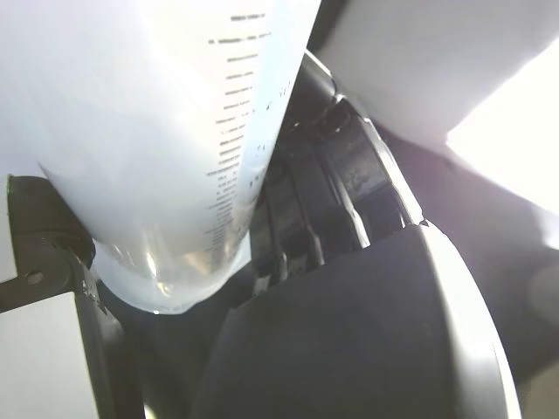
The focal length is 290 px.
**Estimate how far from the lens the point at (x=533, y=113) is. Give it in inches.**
It's about 17.0 inches away.

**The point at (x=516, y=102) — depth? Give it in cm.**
It's roughly 42.9 centimetres from the lens.

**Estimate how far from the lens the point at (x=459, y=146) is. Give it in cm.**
Roughly 51.6 centimetres.

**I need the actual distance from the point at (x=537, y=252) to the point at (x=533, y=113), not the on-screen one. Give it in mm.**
They're about 321 millimetres apart.

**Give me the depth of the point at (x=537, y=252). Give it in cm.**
That's 60.1 centimetres.

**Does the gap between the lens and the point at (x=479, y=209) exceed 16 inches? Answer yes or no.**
yes

